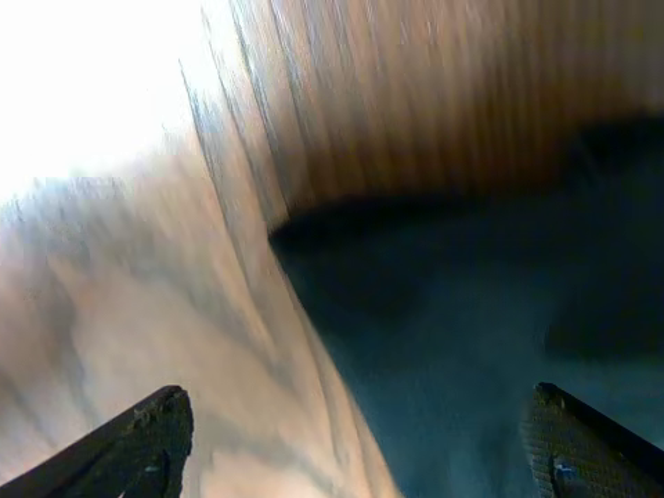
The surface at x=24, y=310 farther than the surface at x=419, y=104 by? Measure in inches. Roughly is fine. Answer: 1 inch.
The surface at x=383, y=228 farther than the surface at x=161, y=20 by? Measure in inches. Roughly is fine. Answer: 1 inch.
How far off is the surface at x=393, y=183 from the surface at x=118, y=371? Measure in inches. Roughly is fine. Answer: 4 inches.
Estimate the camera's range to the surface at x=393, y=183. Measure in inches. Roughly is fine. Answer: 4 inches.
